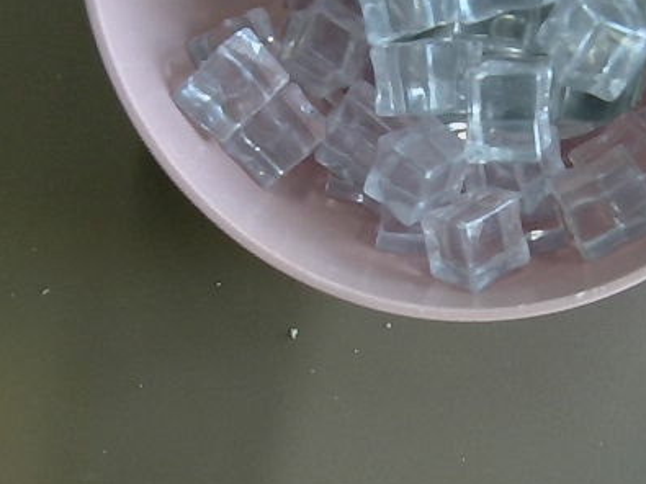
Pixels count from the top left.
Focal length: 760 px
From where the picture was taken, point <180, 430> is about 12.1 inches away.
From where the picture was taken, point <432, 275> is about 8.8 inches away.
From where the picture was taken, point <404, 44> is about 8.2 inches away.
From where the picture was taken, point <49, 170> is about 12.1 inches away.
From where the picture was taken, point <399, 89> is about 8.3 inches away.
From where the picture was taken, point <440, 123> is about 8.4 inches away.
